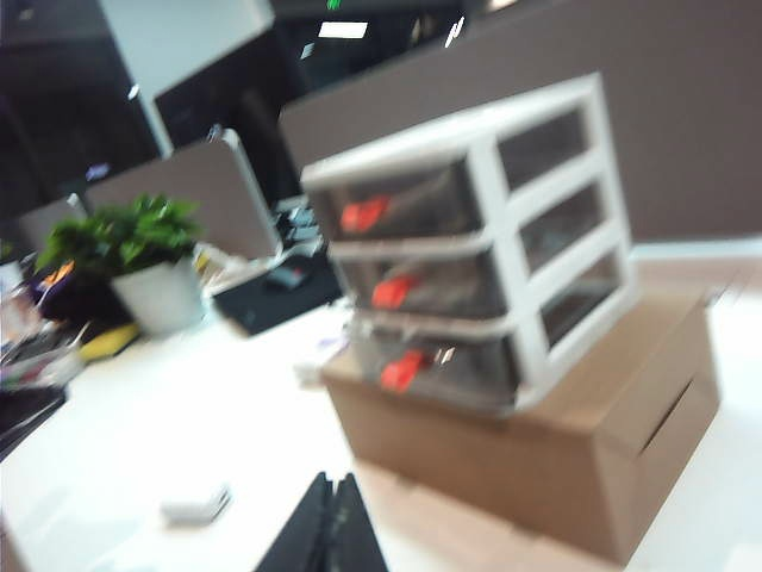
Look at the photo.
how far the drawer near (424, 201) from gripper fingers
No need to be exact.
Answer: ~21 cm.
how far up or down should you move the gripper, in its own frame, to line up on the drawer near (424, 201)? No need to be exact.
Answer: 3 cm down.
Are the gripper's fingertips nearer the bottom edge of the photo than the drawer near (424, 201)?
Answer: Yes.
